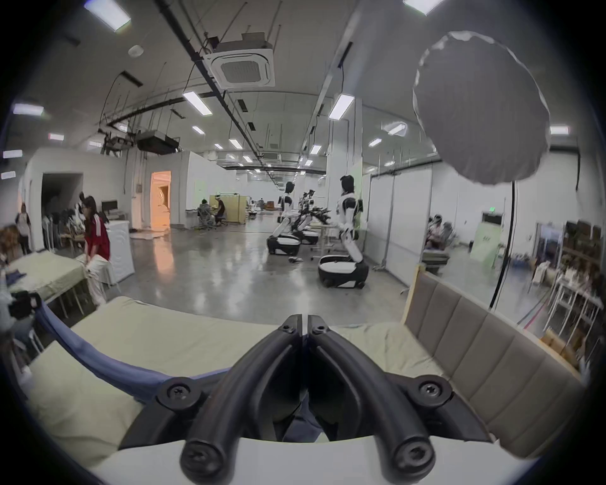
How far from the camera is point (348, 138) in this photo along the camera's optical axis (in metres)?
5.42

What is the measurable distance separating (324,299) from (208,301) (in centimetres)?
142.9

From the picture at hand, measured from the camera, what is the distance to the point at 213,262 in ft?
10.38

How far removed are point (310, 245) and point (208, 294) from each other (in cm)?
330.5

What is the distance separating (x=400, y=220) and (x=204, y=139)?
884.2cm

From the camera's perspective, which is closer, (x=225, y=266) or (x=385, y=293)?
(x=385, y=293)

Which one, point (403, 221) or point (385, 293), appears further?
point (403, 221)

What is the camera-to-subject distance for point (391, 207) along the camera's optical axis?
3021 mm

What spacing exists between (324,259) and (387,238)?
139.0cm

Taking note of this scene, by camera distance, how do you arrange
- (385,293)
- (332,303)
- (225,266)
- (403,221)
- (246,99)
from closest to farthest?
(332,303) < (385,293) < (403,221) < (225,266) < (246,99)

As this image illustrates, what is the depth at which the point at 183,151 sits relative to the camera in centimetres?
551.4

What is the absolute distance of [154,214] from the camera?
5.87 m

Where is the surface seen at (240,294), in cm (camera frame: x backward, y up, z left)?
(-215.0, -65.7, 79.2)

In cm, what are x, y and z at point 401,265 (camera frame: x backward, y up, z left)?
(-266.4, -36.8, -161.5)

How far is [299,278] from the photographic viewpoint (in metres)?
2.73

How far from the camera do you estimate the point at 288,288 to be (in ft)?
7.88

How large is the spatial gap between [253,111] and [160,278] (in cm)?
722.5

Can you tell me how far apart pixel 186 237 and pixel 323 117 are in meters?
6.64

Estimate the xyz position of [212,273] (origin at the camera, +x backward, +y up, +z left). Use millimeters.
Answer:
(-2673, -510, 1477)

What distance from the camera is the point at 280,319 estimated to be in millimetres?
1705

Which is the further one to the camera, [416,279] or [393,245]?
[393,245]

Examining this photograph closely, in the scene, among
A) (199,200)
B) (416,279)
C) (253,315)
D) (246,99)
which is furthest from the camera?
(199,200)

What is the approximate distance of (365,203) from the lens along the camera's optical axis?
415.4 centimetres
